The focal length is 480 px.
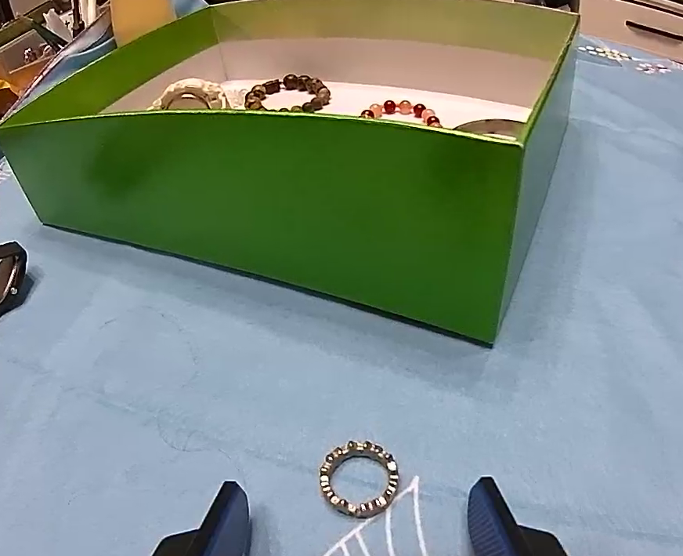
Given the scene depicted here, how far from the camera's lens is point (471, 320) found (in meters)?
0.150

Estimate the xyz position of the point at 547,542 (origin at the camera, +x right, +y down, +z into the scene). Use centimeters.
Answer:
(4.2, 5.2, 8.1)

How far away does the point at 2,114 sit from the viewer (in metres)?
0.435

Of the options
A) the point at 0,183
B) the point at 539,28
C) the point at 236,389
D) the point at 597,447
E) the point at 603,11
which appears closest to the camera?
the point at 597,447

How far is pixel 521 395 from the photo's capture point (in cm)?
14.0

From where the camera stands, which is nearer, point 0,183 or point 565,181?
point 565,181

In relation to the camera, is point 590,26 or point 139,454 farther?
point 590,26

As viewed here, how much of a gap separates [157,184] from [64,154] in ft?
0.207

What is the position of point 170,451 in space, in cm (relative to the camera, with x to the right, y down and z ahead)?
(-5.5, 5.3, 14.0)

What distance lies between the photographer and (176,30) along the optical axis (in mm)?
317

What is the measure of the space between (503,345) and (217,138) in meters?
0.116

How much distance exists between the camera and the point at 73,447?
14.4cm

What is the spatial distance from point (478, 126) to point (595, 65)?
0.219 metres

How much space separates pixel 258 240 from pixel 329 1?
0.218m

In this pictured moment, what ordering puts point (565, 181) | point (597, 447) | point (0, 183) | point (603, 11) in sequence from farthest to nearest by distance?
point (603, 11) > point (0, 183) > point (565, 181) > point (597, 447)

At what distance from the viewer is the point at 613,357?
5.72 inches

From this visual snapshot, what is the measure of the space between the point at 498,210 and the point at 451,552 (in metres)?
0.089

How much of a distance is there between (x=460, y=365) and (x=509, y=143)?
7.6 cm

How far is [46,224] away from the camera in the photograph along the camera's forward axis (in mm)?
262

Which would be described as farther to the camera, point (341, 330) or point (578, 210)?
point (578, 210)

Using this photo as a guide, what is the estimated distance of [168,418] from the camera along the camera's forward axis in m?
0.149

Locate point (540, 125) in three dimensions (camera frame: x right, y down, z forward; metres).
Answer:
(0.058, -0.047, 0.131)

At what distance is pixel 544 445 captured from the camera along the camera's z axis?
0.127 metres
